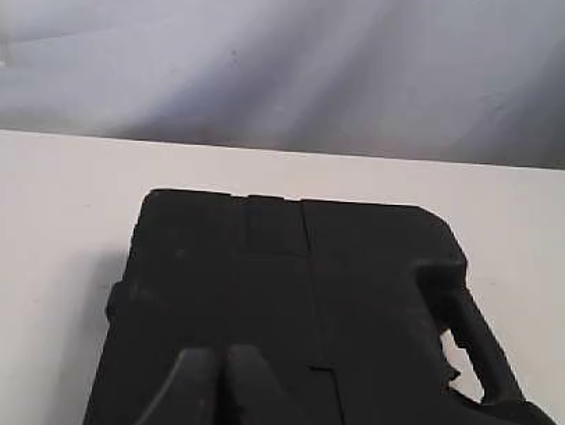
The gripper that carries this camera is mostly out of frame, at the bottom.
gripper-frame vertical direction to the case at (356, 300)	down
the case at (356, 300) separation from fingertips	242 mm
